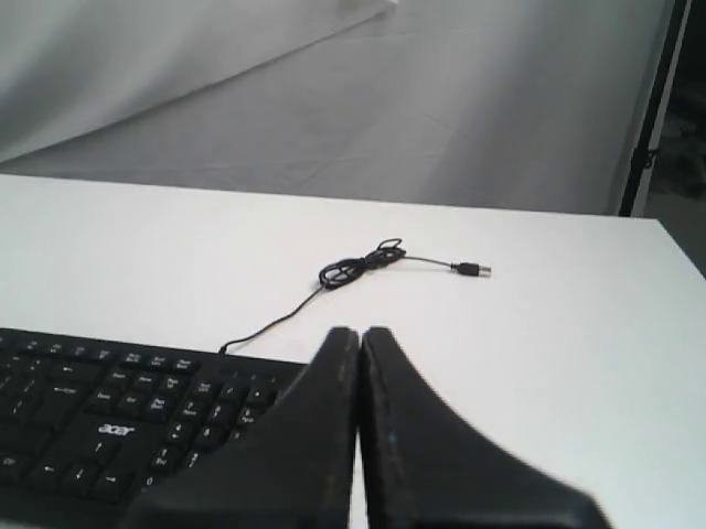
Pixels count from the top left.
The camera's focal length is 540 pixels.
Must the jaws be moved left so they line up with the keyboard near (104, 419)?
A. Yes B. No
A
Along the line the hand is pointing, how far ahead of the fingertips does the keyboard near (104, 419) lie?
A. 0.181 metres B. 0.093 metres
A
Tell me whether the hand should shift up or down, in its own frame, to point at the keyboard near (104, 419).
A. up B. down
B
